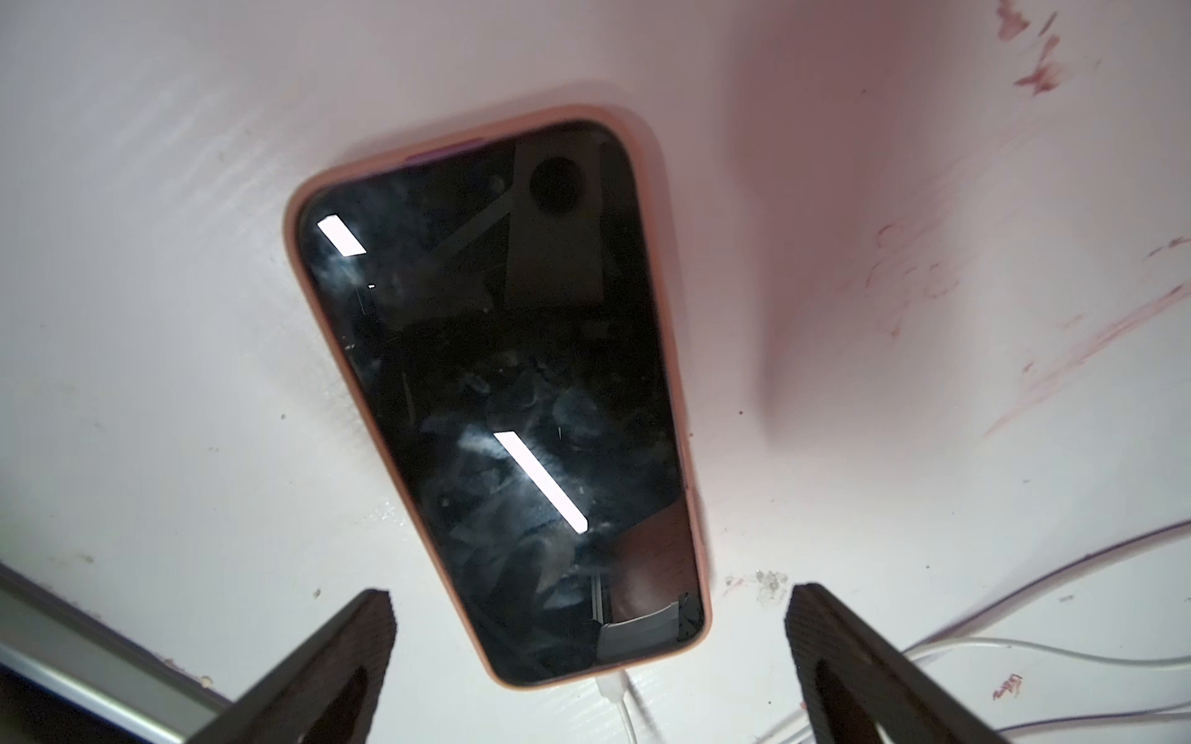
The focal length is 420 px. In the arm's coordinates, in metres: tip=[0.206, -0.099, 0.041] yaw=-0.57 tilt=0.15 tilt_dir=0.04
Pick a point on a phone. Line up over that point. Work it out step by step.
Phone: pixel (509, 399)
Going straight down, the gripper lands at: (581, 524)
Error right in the picture ~ -0.017 m
Error up in the picture ~ 0.038 m
Picture right, in the arm's axes = (cos(yaw), sin(yaw)) = (cos(-0.57), sin(-0.57)) = (0.842, -0.540)
Picture up, in the arm's axes = (-sin(yaw), cos(yaw)) = (0.540, 0.842)
Move = error right * picture right + error up * picture up = -0.017 * (0.842, -0.540) + 0.038 * (0.540, 0.842) = (0.006, 0.041) m
New position = tip + move = (0.206, -0.099) + (0.006, 0.041) = (0.212, -0.058) m
Distance to move = sqrt(0.006**2 + 0.041**2) = 0.041 m
Already lined up (within 0.02 m)? 0.041 >= 0.02, so no
